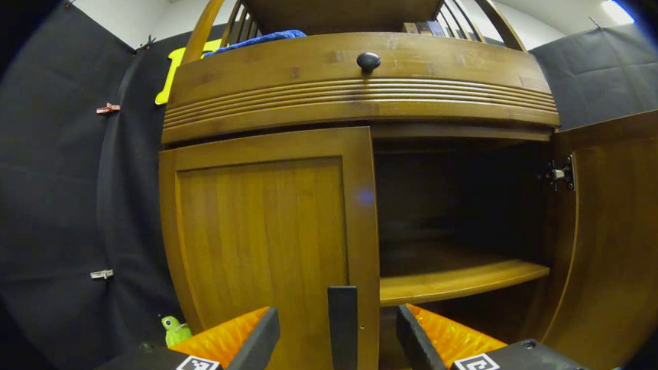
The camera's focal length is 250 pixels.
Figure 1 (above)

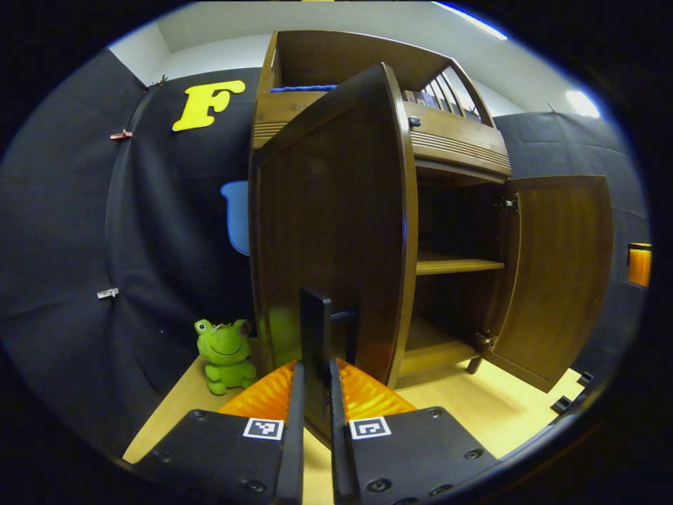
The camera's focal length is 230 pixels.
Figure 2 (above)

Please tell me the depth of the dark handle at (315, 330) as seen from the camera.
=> approximately 0.123 m
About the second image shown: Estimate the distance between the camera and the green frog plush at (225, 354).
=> approximately 0.425 m
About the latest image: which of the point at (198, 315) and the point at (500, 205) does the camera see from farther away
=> the point at (198, 315)
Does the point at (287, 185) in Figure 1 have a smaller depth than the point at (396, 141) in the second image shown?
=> no
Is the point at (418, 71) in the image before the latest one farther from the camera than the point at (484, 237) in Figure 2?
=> no
